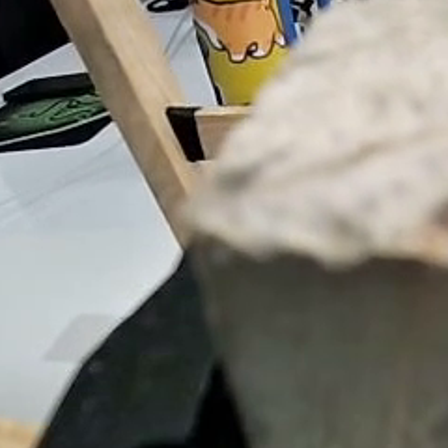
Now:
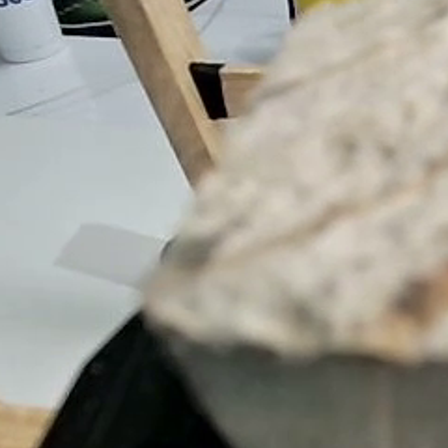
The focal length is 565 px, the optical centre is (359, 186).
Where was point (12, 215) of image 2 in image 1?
out of view
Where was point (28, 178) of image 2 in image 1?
out of view
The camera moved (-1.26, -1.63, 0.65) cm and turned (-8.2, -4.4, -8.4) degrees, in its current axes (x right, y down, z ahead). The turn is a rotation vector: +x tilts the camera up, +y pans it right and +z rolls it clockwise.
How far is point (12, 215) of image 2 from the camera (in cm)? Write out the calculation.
Match in image 1: out of view, so can't triangulate
Estimated depth ≈ 42.0 cm
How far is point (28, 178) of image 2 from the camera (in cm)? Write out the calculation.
Match in image 1: out of view, so can't triangulate
Estimated depth ≈ 45.8 cm
